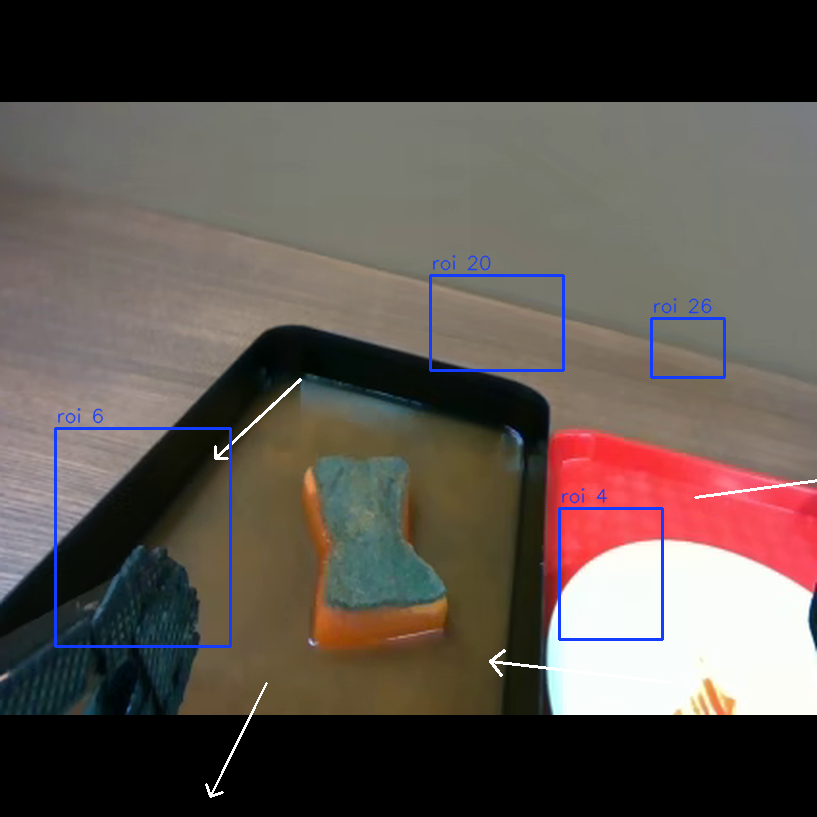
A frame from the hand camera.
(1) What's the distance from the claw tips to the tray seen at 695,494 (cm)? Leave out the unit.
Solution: 35.4
